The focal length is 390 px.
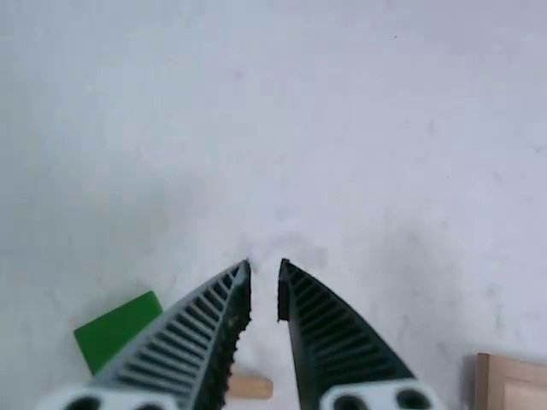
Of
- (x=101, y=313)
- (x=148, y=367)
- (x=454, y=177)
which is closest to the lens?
(x=148, y=367)

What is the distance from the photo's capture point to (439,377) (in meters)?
0.19

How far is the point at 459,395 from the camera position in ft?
0.62

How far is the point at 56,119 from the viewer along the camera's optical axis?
0.630 feet

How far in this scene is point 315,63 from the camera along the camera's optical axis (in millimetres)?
229

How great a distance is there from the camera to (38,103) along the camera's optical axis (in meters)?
0.19

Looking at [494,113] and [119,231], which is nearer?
[119,231]

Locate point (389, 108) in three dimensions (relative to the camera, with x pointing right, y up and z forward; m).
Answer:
(0.069, 0.058, 0.230)

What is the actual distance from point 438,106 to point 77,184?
20.7 centimetres

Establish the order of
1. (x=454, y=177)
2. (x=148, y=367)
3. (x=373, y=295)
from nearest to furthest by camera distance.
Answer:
(x=148, y=367)
(x=373, y=295)
(x=454, y=177)

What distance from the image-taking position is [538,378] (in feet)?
0.66

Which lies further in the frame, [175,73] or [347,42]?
[347,42]

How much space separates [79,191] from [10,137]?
0.139ft

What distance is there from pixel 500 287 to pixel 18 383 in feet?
0.78

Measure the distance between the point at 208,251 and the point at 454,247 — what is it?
13.3 cm

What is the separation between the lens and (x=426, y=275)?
8.06 inches

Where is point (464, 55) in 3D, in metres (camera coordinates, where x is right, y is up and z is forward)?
(0.124, 0.098, 0.252)

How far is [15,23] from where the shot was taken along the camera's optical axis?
0.662ft

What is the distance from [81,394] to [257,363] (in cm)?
11.3

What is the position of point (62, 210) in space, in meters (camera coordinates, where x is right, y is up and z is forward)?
(-0.098, -0.002, 0.180)

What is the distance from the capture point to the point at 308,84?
0.734 ft

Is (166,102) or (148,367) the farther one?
(166,102)

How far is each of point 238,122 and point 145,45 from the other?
0.218ft
